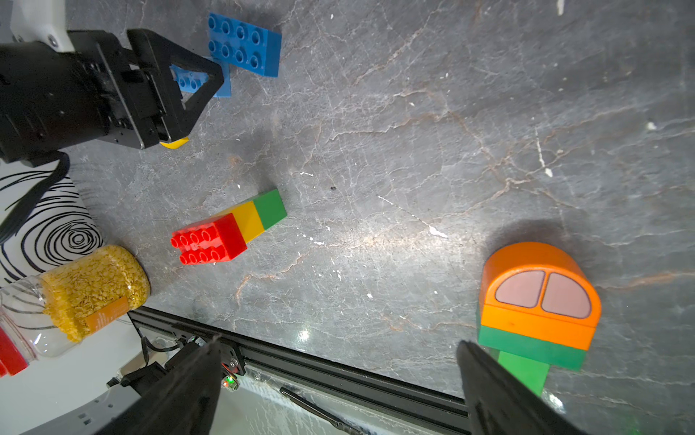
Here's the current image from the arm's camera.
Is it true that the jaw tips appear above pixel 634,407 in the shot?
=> yes
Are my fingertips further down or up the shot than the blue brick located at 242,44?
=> down
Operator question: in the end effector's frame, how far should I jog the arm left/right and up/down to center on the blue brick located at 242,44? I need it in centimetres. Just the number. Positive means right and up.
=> [-8.5, 11.8]
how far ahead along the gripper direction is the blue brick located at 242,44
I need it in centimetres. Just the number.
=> 18.3
